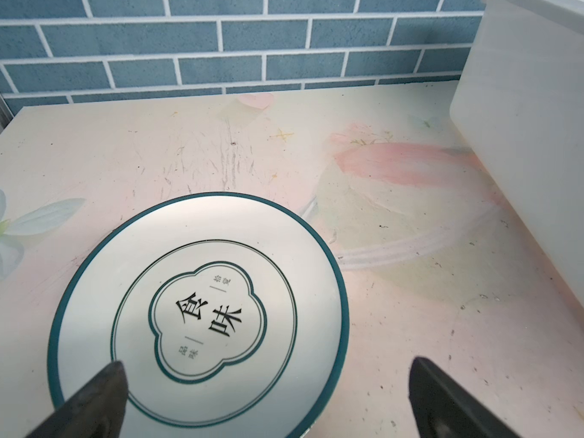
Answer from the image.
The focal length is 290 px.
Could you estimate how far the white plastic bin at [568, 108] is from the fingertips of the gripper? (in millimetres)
The white plastic bin at [568, 108] is 256 millimetres away.
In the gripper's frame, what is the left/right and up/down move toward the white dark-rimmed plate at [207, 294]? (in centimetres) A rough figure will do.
To center the white dark-rimmed plate at [207, 294] on the tool axis, the gripper moves 4 centimetres to the left and 5 centimetres down.
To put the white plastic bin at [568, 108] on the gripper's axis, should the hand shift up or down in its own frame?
For pointing at the white plastic bin at [568, 108], the required vertical shift in the end effector's frame is up.
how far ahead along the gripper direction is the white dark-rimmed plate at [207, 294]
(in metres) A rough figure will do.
Approx. 0.09 metres.
